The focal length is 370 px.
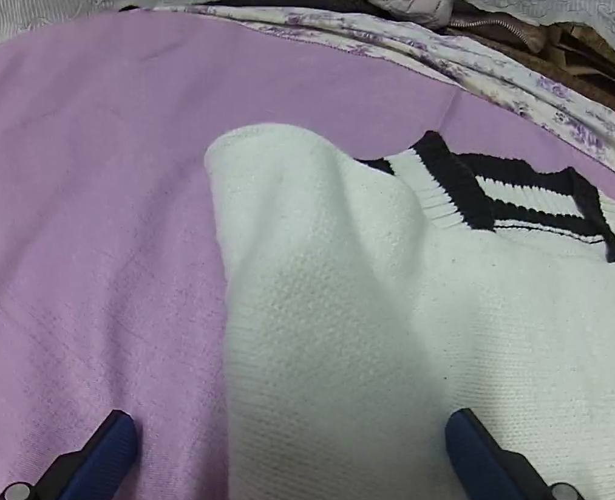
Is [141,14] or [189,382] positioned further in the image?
[141,14]

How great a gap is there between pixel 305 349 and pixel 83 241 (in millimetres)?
111

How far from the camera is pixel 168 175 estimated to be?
17.0 cm

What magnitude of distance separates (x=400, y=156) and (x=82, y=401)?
0.629ft

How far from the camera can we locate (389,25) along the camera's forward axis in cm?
37.0

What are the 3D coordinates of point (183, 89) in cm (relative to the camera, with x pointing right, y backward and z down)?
(-8.5, -23.8, -11.6)

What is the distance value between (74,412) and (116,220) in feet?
0.28

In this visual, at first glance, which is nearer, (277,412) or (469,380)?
(277,412)

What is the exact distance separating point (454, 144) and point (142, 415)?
0.23 meters

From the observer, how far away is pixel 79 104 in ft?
0.72

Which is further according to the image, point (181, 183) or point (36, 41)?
point (36, 41)

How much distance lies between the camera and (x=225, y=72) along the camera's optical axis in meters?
0.26

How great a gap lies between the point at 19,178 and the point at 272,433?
0.641 ft

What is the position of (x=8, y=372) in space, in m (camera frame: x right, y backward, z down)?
(-0.105, -0.095, 0.038)

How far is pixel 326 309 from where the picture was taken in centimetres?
9.7

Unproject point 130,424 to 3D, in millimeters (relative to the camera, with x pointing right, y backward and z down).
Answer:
(-52, -91, 49)

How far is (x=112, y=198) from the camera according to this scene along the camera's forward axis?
15.7 cm

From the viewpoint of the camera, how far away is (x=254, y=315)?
0.294ft

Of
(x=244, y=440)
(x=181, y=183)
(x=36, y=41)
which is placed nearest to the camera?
(x=244, y=440)

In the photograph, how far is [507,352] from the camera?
0.12 metres

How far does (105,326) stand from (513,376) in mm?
144

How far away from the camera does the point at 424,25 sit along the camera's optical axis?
1.504 feet

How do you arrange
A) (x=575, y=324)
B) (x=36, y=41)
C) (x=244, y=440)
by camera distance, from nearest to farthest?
(x=244, y=440)
(x=575, y=324)
(x=36, y=41)
